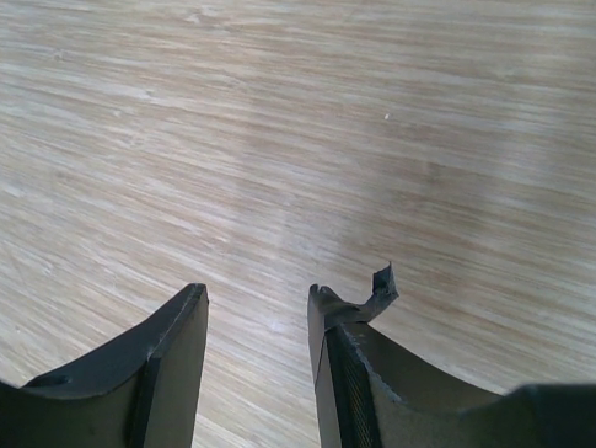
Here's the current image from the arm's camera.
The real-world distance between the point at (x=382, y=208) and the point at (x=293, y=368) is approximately 75 millimeters.
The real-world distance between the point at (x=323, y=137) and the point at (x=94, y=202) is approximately 130 millimeters.
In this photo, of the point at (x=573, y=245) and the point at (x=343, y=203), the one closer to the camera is the point at (x=573, y=245).
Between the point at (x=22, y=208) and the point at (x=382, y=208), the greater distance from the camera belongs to the point at (x=22, y=208).
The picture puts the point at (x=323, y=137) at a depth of 180 millimeters.
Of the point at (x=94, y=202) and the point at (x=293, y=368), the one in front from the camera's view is the point at (x=293, y=368).
